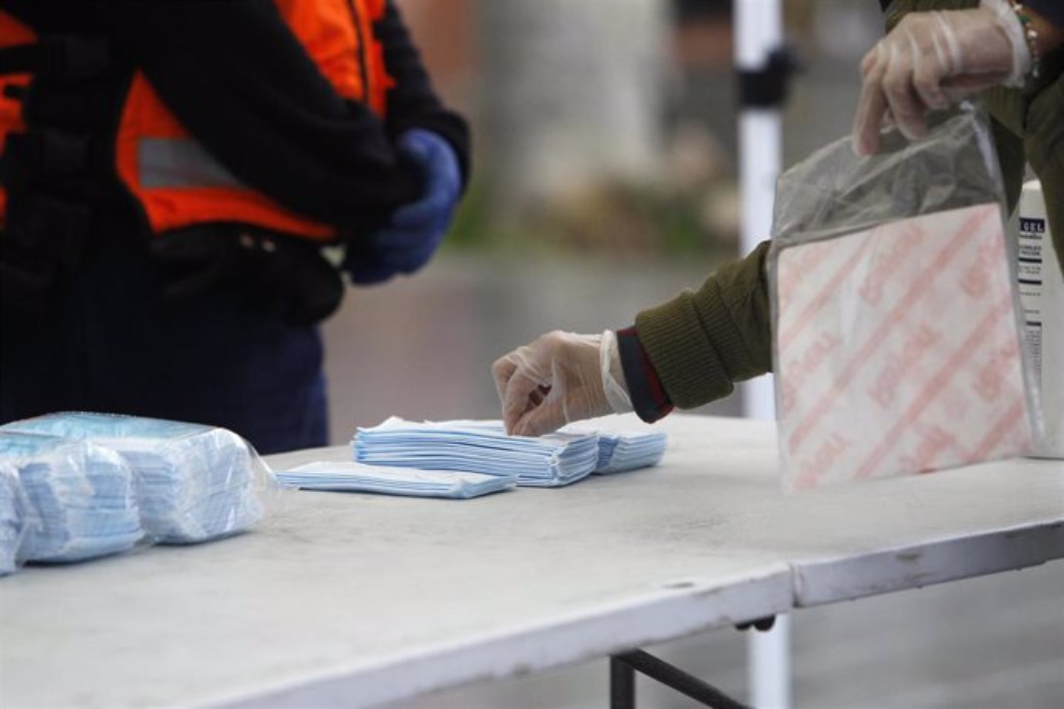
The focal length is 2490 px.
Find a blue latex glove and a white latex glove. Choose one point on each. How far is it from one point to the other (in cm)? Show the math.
Blue latex glove: pixel (414, 216), depth ≈ 256.4 cm
White latex glove: pixel (560, 383), depth ≈ 200.4 cm
Difference across the image ≈ 22.0 cm
Depth difference = 256.4 − 200.4 = 56.0 cm
Total distance = √(difference across the image² + depth difference²) = √(22.0² + 56.0²) = 60.2 cm
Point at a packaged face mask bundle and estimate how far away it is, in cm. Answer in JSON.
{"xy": [896, 312], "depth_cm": 168.9}
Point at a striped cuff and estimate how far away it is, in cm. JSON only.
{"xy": [642, 378], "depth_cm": 196.6}
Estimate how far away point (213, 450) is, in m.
1.75
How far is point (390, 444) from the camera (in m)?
2.01
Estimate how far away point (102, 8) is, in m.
2.34
